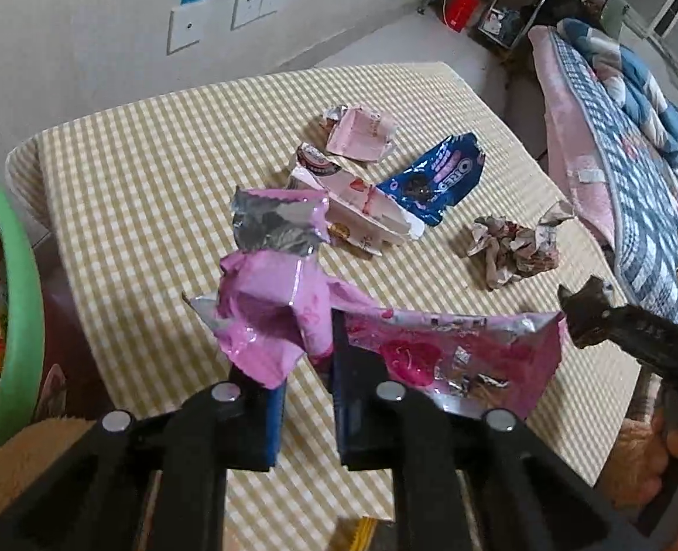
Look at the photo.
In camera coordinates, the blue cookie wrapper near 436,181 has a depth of 31.5 cm.
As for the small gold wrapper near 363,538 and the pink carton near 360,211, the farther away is the pink carton.
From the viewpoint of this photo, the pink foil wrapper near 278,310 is 8.6 cm away.
